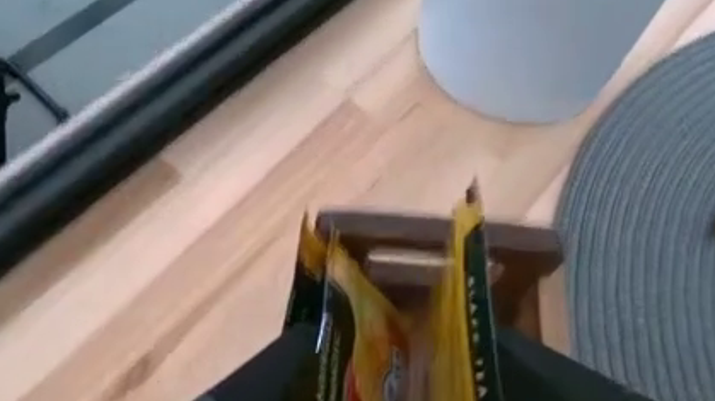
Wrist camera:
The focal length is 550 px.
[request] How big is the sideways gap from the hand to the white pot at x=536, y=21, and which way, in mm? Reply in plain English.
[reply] Centering the tool tip on the white pot at x=536, y=21 calls for a sideways translation of 55 mm to the right.
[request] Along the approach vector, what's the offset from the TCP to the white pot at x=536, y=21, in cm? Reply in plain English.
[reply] The approach depth from the fingertips to the white pot at x=536, y=21 is about 11.6 cm.
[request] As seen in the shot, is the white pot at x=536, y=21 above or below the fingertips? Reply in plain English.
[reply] In the shot, the white pot at x=536, y=21 is above the fingertips.
